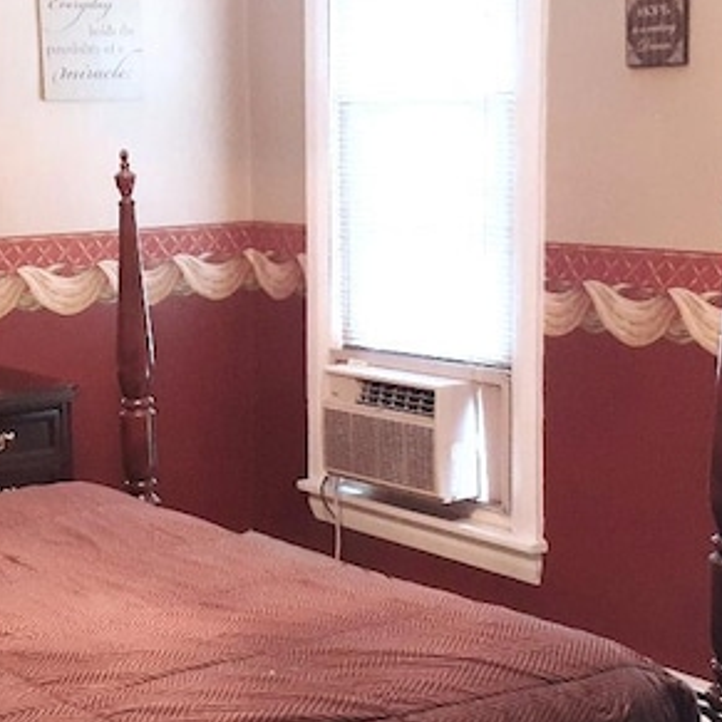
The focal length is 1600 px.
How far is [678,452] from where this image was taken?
3.71m

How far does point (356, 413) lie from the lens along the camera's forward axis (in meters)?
4.34

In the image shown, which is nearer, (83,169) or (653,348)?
(653,348)

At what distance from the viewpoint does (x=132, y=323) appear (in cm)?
363

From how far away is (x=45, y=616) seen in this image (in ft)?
7.99

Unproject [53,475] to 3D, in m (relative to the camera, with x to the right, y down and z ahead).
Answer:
(-0.76, 0.28, 3.92)

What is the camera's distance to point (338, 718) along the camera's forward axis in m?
2.02

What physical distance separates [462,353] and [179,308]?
0.91 meters

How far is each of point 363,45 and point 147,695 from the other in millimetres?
2659

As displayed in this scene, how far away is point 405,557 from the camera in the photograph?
14.6 ft

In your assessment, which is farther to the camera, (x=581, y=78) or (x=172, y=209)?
(x=172, y=209)

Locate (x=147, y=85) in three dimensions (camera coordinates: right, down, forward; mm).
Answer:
(-606, -783, 4505)

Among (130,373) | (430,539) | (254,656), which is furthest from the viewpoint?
(430,539)

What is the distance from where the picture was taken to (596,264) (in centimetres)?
382

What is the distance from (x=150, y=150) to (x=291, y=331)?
670mm

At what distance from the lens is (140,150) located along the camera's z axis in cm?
451

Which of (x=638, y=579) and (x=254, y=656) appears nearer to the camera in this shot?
(x=254, y=656)

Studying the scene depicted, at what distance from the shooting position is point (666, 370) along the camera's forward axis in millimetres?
3704

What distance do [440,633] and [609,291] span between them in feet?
5.34

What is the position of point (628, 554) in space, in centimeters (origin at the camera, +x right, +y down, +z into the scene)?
(64, 46, 386)

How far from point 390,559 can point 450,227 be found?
961 mm

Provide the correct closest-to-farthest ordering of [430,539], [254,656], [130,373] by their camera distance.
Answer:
[254,656] < [130,373] < [430,539]

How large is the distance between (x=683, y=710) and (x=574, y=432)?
65.5 inches
